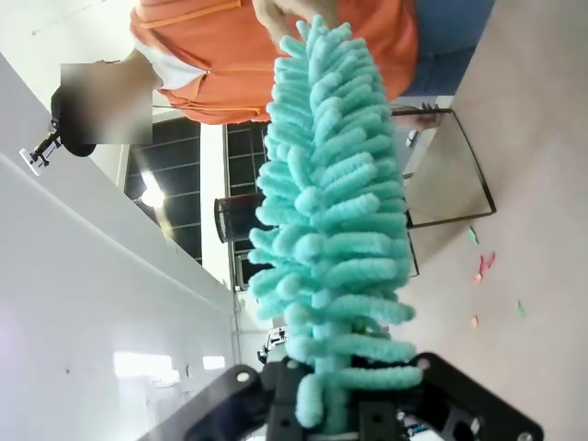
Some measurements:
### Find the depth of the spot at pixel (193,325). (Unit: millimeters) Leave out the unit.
4209

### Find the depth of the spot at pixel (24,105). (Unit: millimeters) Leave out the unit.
1498

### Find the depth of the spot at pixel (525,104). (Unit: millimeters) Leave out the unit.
315

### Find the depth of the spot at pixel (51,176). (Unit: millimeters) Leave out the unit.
1801

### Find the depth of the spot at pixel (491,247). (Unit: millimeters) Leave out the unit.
453

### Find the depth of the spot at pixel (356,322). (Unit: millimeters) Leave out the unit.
111

